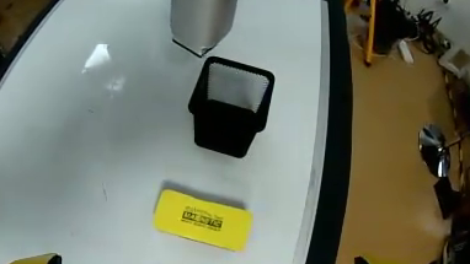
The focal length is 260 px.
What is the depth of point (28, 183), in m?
0.316
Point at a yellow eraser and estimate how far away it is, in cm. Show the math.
Pixel: (211, 222)
Endpoints: (157, 208), (247, 232)
Apparent size = √((247 - 157)² + (232 - 208)²) = 93 px
Physical size ≈ 10.7 cm
Distance from the camera = focal length × physical size / apparent size = 260 × 10.7 / 93 = 29.9 cm
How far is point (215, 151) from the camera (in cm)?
34.4
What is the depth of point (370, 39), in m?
1.298
